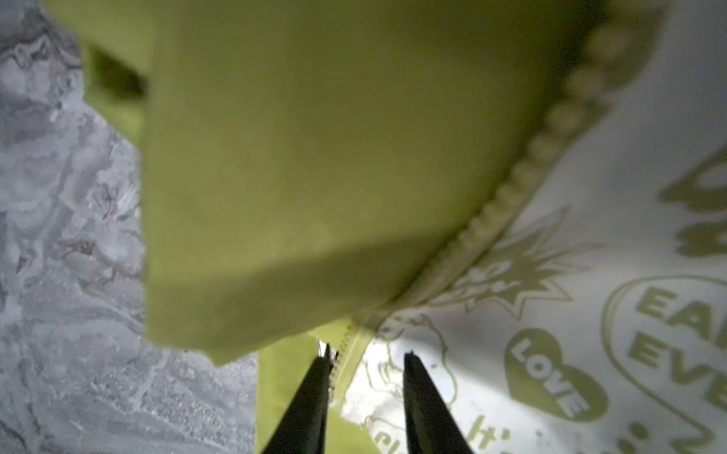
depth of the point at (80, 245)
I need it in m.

0.161

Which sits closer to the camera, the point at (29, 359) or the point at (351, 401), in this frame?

point at (351, 401)

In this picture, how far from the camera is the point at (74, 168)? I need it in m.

0.150

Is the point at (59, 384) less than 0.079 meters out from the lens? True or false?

False

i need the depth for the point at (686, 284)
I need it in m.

0.072

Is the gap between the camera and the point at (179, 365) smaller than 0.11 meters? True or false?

False

